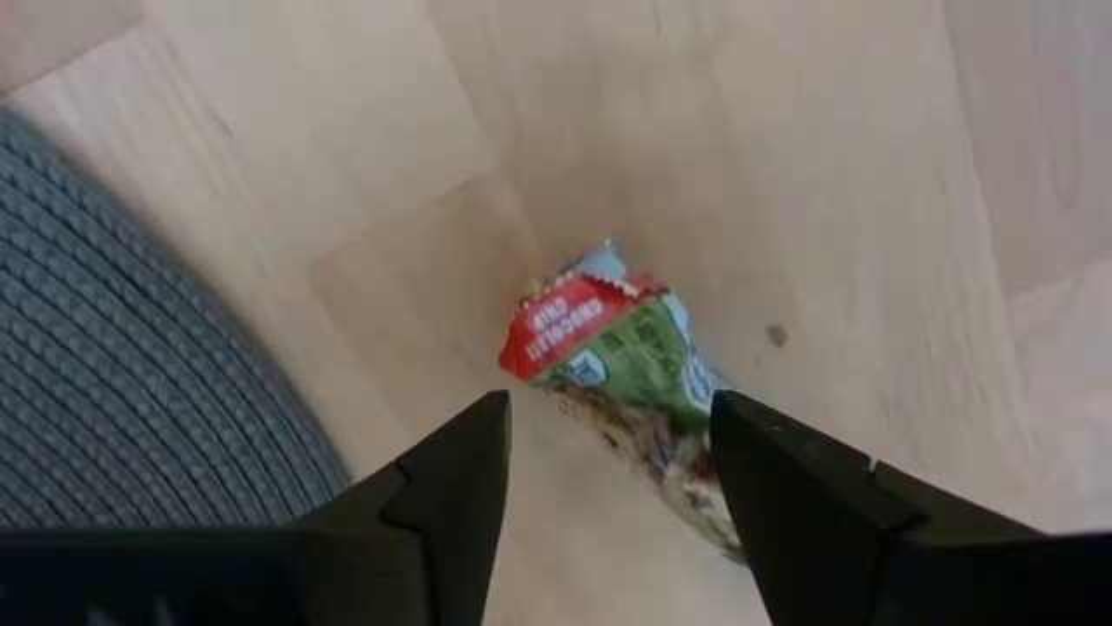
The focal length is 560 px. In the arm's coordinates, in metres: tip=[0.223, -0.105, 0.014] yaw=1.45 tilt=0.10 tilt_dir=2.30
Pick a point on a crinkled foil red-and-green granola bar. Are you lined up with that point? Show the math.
Crinkled foil red-and-green granola bar: pixel (629, 386)
Going straight down, the gripper lands at: (613, 412)
Gap right in the picture ≈ 0.002 m
Gap up in the picture ≈ 0.005 m
Picture right, in the arm's axes = (cos(yaw), sin(yaw)) = (cos(1.45), sin(1.45)) = (0.121, 0.993)
Picture up, in the arm's axes = (-sin(yaw), cos(yaw)) = (-0.993, 0.121)
Move = gap right · picture right + gap up · picture up = 0.002 · (0.121, 0.993) + 0.005 · (-0.993, 0.121) = (-0.005, 0.003) m
New position = tip + move = (0.223, -0.105) + (-0.005, 0.003) = (0.218, -0.102) m
Length of the move = √((-0.005)² + 0.003²) = 0.006 m
Lined up (within 0.02 m)? 0.006 < 0.02, so yes
